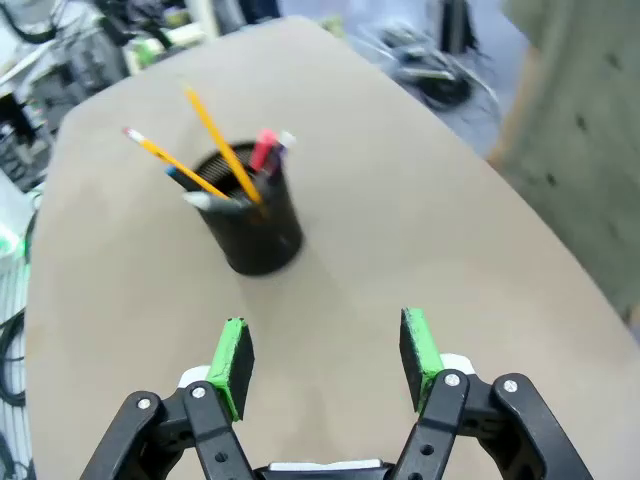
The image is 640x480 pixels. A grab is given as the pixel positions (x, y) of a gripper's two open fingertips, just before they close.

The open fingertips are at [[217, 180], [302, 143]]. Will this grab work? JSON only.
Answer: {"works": true}

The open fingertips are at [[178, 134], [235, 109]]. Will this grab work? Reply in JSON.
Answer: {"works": false, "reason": "off_balance"}

